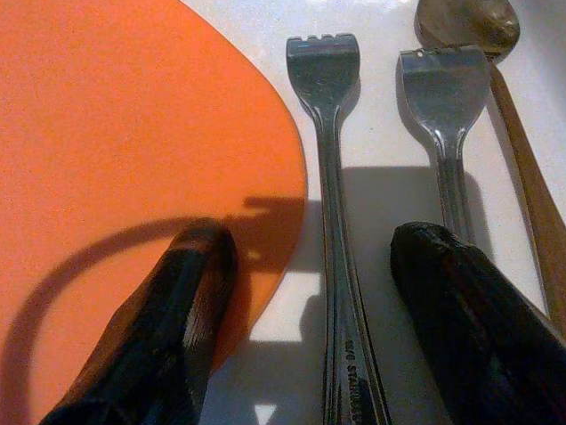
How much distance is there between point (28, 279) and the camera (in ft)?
0.33

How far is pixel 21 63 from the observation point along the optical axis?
13.3cm

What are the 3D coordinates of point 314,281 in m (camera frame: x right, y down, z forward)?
(0.009, 0.019, 0.101)

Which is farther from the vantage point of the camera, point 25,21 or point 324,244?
point 25,21

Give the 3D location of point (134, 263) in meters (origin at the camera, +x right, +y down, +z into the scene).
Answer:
(-0.043, 0.015, 0.105)

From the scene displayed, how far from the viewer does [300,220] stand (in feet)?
0.35

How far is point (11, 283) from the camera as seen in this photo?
99mm

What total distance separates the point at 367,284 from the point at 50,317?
85mm

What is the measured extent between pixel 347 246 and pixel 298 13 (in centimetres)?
11.2

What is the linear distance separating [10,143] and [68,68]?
1.37 inches

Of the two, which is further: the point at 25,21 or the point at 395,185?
the point at 25,21

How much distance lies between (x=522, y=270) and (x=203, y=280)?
0.279ft

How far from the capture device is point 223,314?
9.4 cm

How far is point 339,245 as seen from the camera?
99 millimetres

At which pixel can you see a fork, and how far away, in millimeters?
(333, 221), 103 millimeters

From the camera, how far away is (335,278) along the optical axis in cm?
9.6

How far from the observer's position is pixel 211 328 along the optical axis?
3.24 inches
